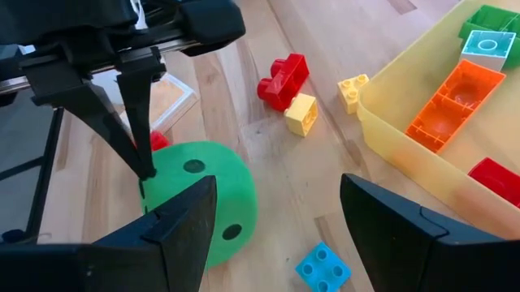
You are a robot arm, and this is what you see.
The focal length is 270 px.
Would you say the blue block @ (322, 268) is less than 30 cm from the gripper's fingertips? yes
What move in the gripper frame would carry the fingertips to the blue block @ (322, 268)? right 4.0 cm, down 10.7 cm, forward 6.3 cm
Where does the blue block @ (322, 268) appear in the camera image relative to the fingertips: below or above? below
